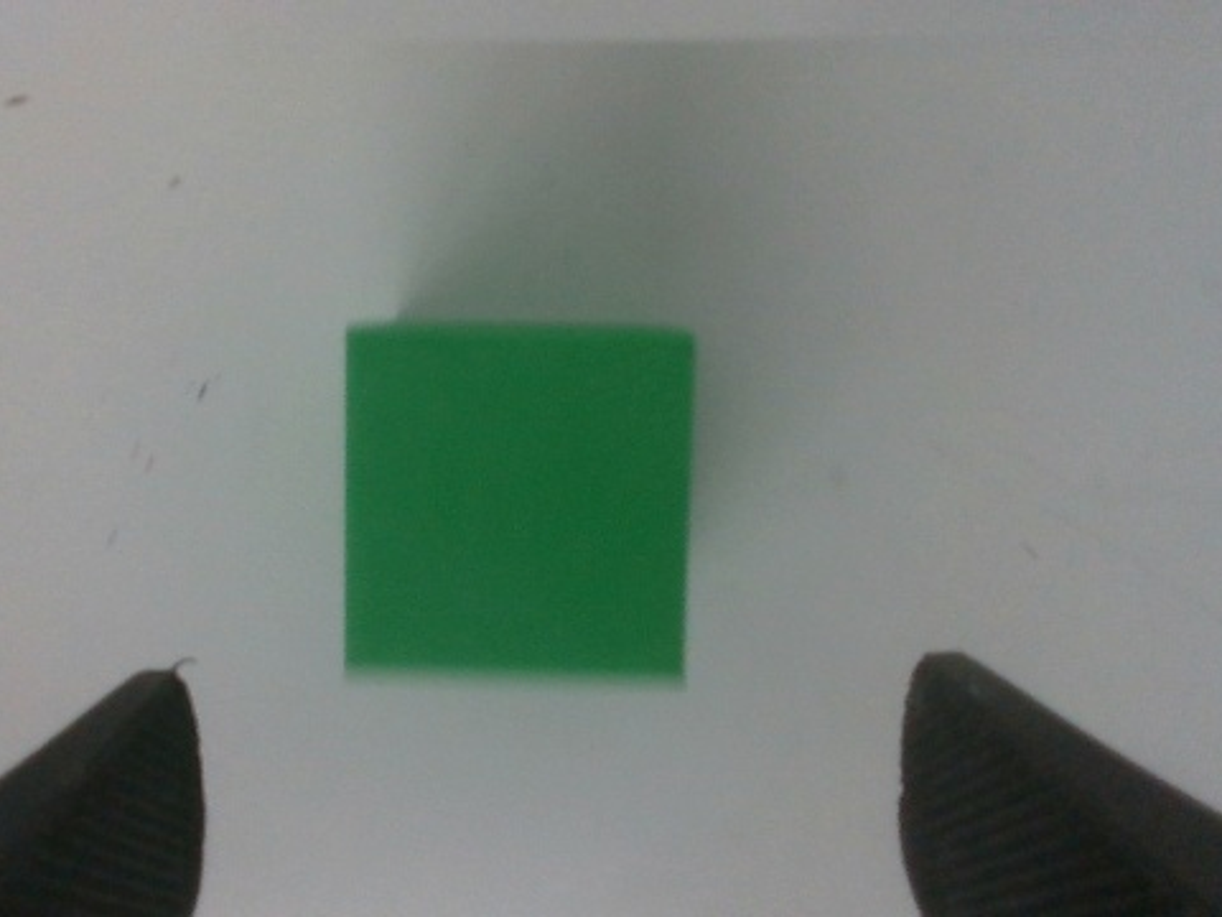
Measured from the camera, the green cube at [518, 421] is 15.8 cm away.
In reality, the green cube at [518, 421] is 4.7 cm wide.
